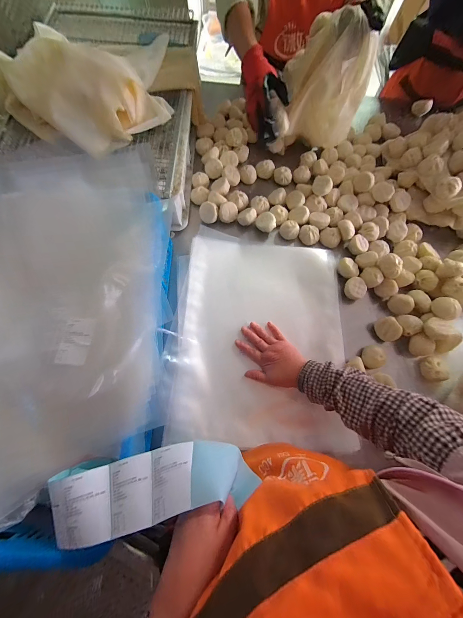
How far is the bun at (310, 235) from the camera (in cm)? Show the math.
Opposite edges: (308, 224), (308, 246)
Actual size ≈ 5.6 cm
Size in pixels = 246 − 224 = 22 px
Focal length ≈ 250 px
Depth = focal length × actual size ÷ size in pixels = 250 × 5.6 ÷ 22 = 63.6 cm
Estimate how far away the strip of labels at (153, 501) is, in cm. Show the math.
Opposite edges: (54, 532), (260, 479)
Actual size ≈ 27.5 cm
Size in pixels = √((260 − 54)² + (532 − 479)²) = 213 px
Depth = focal length × actual size ÷ size in pixels = 250 × 27.5 ÷ 213 = 32.3 cm
